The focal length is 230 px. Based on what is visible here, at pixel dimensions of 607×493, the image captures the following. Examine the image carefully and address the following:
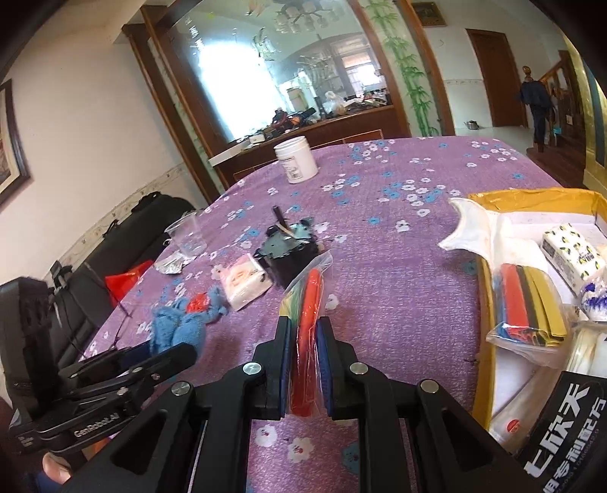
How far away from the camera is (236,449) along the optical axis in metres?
0.043

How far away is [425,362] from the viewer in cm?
13.8

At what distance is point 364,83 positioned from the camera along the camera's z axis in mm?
957

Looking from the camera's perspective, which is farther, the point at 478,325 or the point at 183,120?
the point at 183,120

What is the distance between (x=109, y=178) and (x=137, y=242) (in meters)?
0.566

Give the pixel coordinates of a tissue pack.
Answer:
(573, 254)

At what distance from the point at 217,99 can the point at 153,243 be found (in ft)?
3.716

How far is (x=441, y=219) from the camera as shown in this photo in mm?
253

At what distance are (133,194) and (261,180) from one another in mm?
1274

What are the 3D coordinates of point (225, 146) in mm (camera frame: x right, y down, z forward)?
(-542, -857, 1513)

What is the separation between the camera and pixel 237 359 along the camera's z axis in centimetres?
20.5

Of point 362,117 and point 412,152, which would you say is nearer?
point 412,152

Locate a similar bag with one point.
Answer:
[526,307]

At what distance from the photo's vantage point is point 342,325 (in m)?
0.196

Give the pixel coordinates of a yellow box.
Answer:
(531, 197)

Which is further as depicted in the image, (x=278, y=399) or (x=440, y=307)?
(x=440, y=307)

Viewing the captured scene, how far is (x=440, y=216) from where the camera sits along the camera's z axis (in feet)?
0.844

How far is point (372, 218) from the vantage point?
1.031 feet

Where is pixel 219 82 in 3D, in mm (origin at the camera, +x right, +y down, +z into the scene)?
(-578, -1303, 1244)

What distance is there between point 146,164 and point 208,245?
1.524m
